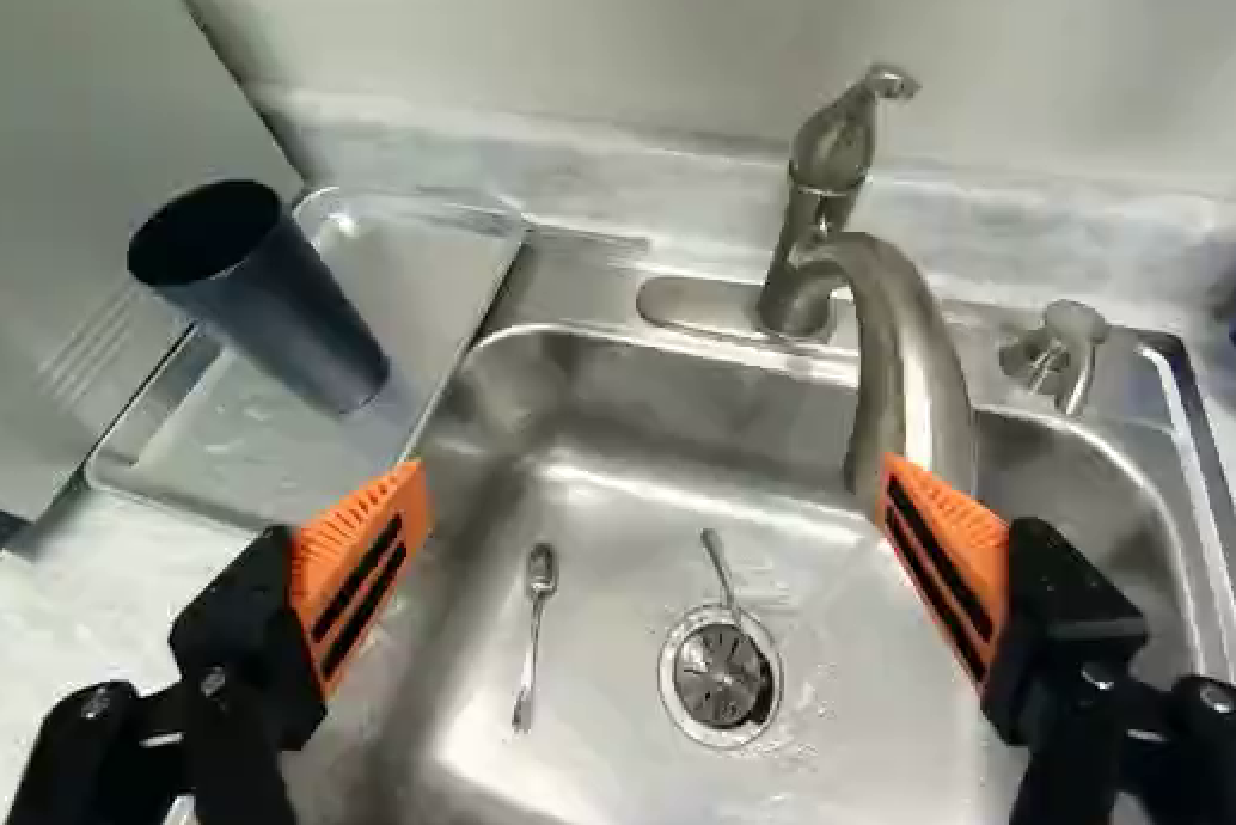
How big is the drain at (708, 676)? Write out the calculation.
Physical size ≈ 10.7 cm
Edge pixels: (661, 676), (778, 676)
Size in the image = 778 − 661 = 117 px
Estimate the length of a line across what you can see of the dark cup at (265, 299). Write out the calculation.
Physical size ≈ 7.8 cm
Edge pixels: (233, 345), (307, 243)
Size in the image = √((307 − 233)² + (345 − 243)²) = 126 px
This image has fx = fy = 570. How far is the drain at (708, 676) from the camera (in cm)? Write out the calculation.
Depth = focal length × physical size ÷ size in the image = 570 × 10.7 ÷ 117 = 52.1 cm
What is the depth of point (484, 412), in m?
0.511
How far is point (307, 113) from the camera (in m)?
0.538
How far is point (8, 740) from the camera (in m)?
0.339
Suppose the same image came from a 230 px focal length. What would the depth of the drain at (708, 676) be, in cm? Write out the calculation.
Depth = focal length × physical size ÷ size in the image = 230 × 10.7 ÷ 117 = 21.0 cm
